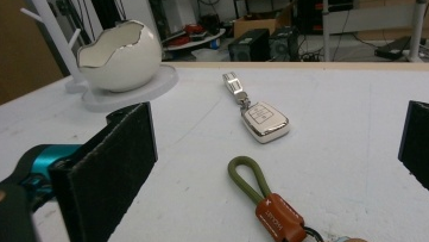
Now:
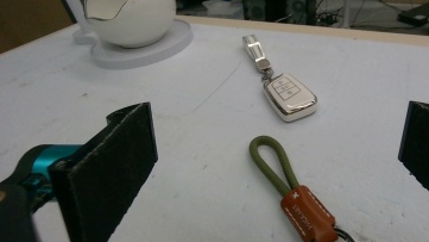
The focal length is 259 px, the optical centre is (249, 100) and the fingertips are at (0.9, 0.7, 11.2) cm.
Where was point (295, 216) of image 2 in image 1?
[268, 221]
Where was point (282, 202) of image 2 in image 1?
[256, 210]
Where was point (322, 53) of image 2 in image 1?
[295, 82]
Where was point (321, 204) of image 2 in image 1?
[291, 207]
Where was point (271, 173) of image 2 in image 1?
[247, 187]
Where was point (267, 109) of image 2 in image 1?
[245, 133]
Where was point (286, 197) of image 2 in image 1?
[260, 205]
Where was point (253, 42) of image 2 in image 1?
[232, 78]
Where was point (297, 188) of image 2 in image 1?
[269, 196]
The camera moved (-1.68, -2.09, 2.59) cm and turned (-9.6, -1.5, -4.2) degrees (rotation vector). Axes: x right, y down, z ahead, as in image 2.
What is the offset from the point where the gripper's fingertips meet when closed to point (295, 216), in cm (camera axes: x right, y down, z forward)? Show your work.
In image 1: (268, 221)
Lens distortion: small
With the camera's turn undone = (268, 221) rotated by (9.6, 1.5, 4.2) degrees = (267, 173)
Disparity in y = 173 - 216 = -43 px
Pixels from centre = 173 - 100 = 73 px
Depth = (focal length × move down - pixels from centre × move ahead) / disparity = (259 × (-2.09) - 73 × 2.59) / (-43) = (-541.31 - 189.07) / (-43) = -730.38 / (-43) = 17.0 cm
Right of the camera = (x - centre x) × depth / focal length = (295 - 249) × 17.0 / 259 = 3.0 cm
Down from the camera = (y - centre y) × depth / focal length = (216 - 100) × 17.0 / 259 = 7.6 cm
From the fingertips = (right, down, depth) - fingertips = (3.0, 7.6, 17.0) - (0.9, 0.7, 11.2) = (2.1, 6.9, 5.8) cm
If I closed now, would that point be between the fingertips? no
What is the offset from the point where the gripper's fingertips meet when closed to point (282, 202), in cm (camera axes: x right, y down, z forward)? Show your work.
In image 1: (256, 210)
Lens distortion: small
With the camera's turn undone = (256, 210) rotated by (9.6, 1.5, 4.2) degrees = (256, 162)
Disparity in y = 162 - 202 = -40 px
Pixels from centre = 162 - 100 = 62 px
Depth = (focal length × move down - pixels from centre × move ahead) / disparity = (259 × (-2.09) - 62 × 2.59) / (-40) = (-541.31 - 160.58) / (-40) = -701.89 / (-40) = 17.5 cm
Right of the camera = (x - centre x) × depth / focal length = (282 - 249) × 17.5 / 259 = 2.2 cm
Down from the camera = (y - centre y) × depth / focal length = (202 - 100) × 17.5 / 259 = 6.9 cm
From the fingertips = (right, down, depth) - fingertips = (2.2, 6.9, 17.5) - (0.9, 0.7, 11.2) = (1.3, 6.2, 6.3) cm
If I closed now, would that point be between the fingertips? no
